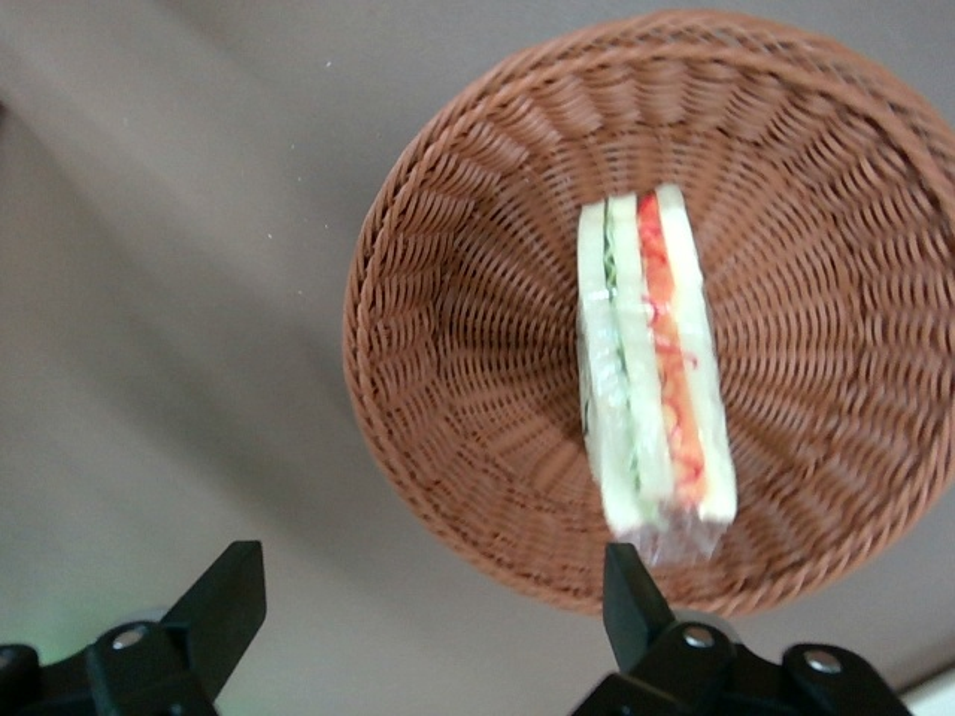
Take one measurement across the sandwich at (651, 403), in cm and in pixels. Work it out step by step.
Real span ≈ 16.0 cm
Edge pixels: (617, 197), (677, 561)
Span in pixels = √((677 − 617)² + (561 − 197)²) = 369 px
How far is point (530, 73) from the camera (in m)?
0.24
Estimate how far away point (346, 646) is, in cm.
43.4
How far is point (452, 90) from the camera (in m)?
0.29
